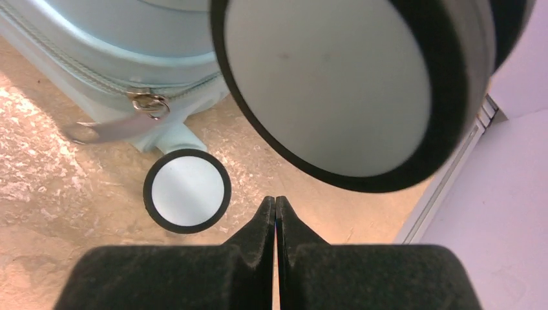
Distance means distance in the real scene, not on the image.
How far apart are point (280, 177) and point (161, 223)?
117mm

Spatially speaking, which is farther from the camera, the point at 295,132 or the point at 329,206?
the point at 329,206

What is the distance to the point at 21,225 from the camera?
17.7 cm

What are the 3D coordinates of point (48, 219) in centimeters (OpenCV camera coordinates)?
(-15.3, 4.0, 18.4)

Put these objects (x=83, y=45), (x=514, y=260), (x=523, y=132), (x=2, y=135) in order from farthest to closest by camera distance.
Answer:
1. (x=523, y=132)
2. (x=514, y=260)
3. (x=2, y=135)
4. (x=83, y=45)

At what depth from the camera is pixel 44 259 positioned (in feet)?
0.585

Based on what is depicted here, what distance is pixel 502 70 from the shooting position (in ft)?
1.448

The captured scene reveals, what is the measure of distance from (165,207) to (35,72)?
142 millimetres

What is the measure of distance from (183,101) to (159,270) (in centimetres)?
11.4

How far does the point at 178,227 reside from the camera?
0.590 ft

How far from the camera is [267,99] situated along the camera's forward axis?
2.62 inches

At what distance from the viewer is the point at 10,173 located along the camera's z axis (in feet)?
0.595

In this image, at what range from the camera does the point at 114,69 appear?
0.324 feet

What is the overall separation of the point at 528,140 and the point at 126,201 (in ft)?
1.602

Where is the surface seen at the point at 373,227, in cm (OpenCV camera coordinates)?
(9.9, 7.2, 29.6)

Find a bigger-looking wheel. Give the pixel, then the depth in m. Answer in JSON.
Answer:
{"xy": [329, 84], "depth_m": 0.053}

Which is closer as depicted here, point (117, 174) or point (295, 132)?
point (295, 132)

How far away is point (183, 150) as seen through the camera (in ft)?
0.615
